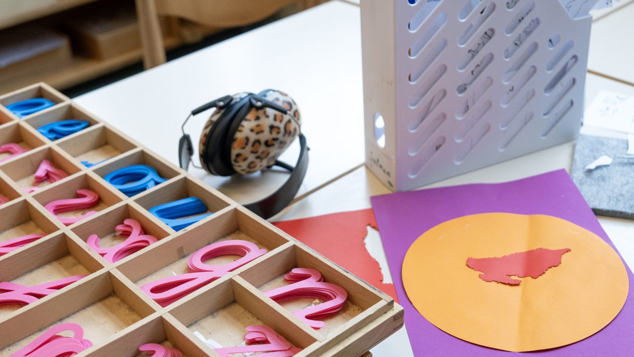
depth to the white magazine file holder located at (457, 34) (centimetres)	104.2
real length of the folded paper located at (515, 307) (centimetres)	20.9
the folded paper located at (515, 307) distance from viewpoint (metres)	0.916
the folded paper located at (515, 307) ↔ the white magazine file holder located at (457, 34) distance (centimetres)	29.3
